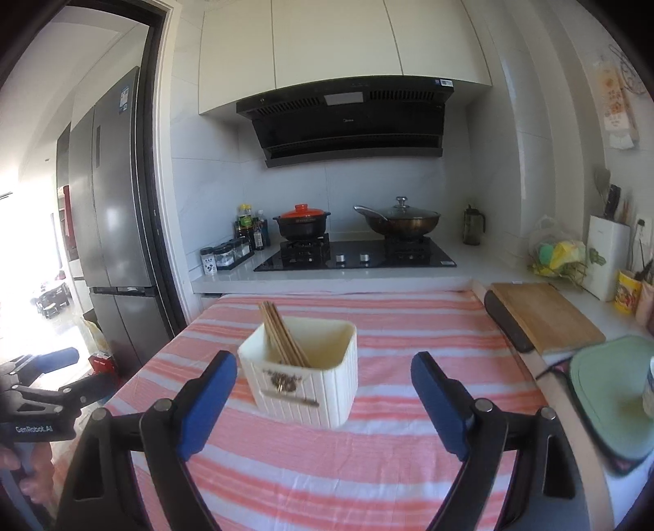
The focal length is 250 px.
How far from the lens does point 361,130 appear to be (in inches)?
38.47

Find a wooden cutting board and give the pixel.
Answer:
(544, 317)

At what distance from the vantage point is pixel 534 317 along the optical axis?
399 millimetres

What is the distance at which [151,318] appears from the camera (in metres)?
0.97

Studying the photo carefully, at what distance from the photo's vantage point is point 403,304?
700mm

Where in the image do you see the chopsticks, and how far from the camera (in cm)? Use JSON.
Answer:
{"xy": [282, 337], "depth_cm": 41.5}

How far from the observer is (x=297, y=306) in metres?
0.75

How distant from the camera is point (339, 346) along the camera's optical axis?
412 mm

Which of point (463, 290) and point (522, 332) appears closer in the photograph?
point (522, 332)

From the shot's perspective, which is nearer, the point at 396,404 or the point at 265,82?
the point at 396,404

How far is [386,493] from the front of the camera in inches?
8.85

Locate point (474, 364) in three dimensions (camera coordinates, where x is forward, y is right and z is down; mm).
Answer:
(419, 304, 164)

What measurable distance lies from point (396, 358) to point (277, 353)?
0.775 ft

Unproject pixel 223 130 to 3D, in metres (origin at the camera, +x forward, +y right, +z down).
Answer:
(1.056, -0.516, -0.791)

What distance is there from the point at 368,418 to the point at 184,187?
99.0 centimetres

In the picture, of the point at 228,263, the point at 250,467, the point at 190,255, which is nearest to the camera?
the point at 250,467

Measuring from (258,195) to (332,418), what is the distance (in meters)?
1.27

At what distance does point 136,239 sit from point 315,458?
3.391 feet

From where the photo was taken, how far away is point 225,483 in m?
0.25

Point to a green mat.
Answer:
(608, 384)
